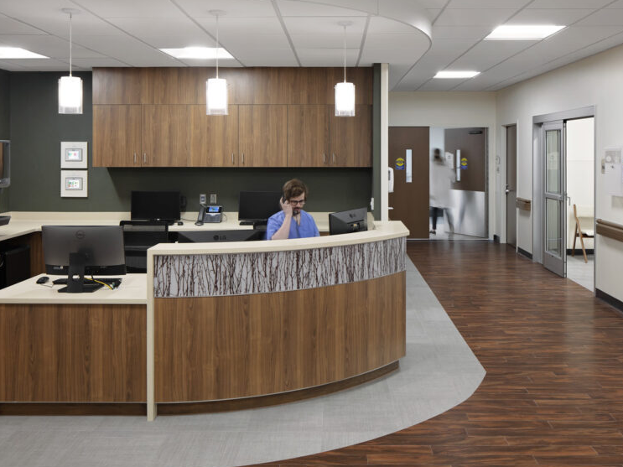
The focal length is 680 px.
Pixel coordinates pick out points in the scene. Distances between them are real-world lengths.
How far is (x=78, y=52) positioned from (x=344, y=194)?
3216mm

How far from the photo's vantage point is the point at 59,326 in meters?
3.99

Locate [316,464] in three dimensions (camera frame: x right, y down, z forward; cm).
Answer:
(3, 115, 340)

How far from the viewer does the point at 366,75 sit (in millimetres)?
7382

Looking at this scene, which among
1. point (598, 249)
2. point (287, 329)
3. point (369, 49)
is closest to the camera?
point (287, 329)

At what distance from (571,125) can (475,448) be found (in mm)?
8562

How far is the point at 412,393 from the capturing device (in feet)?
14.5

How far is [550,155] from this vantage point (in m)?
9.18

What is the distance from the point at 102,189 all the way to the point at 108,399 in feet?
14.7

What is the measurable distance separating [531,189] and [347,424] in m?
7.09

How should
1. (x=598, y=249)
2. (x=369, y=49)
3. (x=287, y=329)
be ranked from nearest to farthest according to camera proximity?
(x=287, y=329) → (x=369, y=49) → (x=598, y=249)

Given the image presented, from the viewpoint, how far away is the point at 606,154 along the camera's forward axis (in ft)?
22.8

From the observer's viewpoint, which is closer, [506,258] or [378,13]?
[378,13]

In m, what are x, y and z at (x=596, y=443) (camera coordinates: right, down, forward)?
(1.52, 1.12, 3.60)

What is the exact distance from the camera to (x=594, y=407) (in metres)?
4.12

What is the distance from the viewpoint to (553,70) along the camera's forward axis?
866 cm

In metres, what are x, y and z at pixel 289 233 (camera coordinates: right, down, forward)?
(-0.16, 0.00, 4.91)

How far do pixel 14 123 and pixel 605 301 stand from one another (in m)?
6.91

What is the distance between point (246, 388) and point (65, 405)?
106 cm

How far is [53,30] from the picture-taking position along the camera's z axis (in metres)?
5.36

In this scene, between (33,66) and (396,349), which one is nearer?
(396,349)

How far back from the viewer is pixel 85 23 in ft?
16.6

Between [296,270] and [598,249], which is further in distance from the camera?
[598,249]
